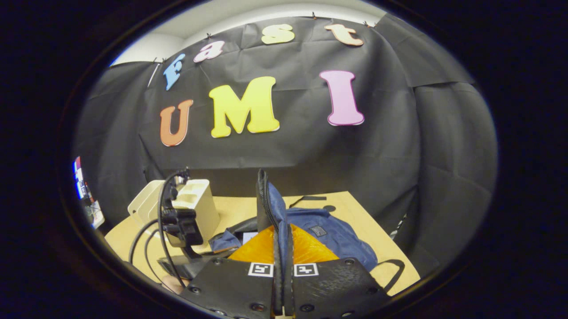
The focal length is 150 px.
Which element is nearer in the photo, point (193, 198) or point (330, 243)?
point (330, 243)

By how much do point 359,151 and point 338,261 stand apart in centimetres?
62.7

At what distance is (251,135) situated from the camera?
2.088 ft

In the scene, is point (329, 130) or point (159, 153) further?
point (159, 153)

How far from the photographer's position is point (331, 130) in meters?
0.561

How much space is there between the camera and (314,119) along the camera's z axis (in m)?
0.560

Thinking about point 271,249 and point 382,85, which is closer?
point 271,249

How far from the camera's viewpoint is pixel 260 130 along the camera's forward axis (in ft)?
2.048

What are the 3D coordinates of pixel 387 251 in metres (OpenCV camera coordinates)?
(0.301, 0.254, 0.270)

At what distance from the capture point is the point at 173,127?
2.105 feet

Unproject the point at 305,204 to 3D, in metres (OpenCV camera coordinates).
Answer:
(0.110, 0.163, 0.640)

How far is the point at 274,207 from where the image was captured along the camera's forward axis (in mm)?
147

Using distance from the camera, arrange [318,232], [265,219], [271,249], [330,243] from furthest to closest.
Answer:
[318,232] > [330,243] > [265,219] > [271,249]

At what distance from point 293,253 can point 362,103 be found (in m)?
0.656

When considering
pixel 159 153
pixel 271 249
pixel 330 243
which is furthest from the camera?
pixel 159 153

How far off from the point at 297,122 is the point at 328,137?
0.148 m

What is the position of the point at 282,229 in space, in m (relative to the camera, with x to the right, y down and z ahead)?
(0.001, 0.057, 0.120)

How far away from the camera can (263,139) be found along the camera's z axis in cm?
63.1

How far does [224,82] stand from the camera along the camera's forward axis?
0.574 metres

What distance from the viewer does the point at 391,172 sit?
57.2cm

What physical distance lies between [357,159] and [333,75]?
0.442m

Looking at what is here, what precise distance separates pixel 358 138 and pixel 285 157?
34.0 centimetres

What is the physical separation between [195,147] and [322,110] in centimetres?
66.9
